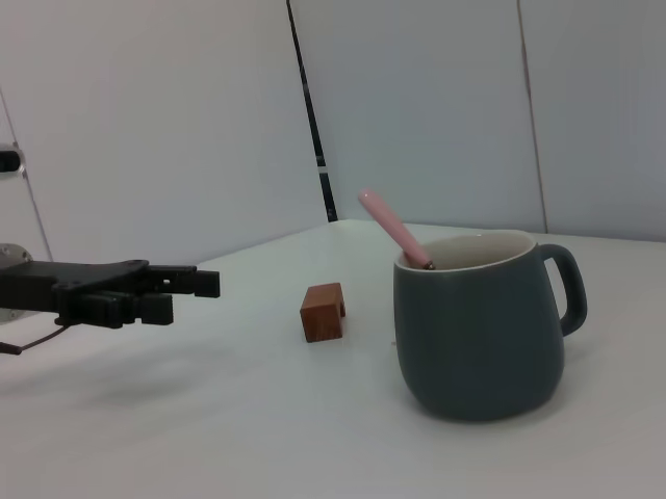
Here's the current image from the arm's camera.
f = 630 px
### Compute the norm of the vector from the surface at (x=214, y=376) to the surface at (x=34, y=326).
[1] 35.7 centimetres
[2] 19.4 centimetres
[1] 35.7 centimetres

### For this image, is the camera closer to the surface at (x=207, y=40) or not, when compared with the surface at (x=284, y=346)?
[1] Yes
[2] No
[2] No

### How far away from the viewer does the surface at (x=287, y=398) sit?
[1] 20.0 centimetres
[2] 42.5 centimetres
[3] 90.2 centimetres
[2] 42.5 centimetres

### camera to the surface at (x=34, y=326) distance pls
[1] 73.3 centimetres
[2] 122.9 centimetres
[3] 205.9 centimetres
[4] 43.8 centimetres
[1] 73.3 centimetres

